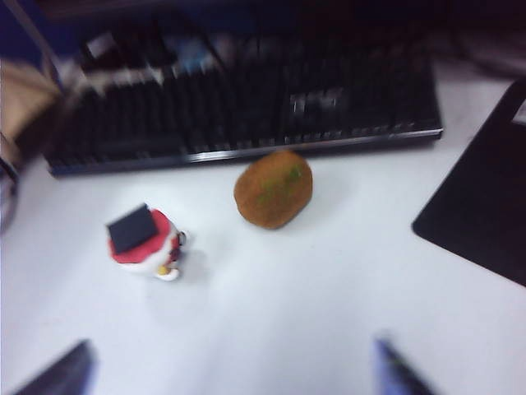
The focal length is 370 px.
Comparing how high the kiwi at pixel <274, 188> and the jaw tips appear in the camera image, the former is higher.
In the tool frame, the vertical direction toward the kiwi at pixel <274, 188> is down.
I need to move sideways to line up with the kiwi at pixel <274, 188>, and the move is 10 mm to the right.
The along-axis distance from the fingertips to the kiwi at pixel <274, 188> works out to 192 mm.
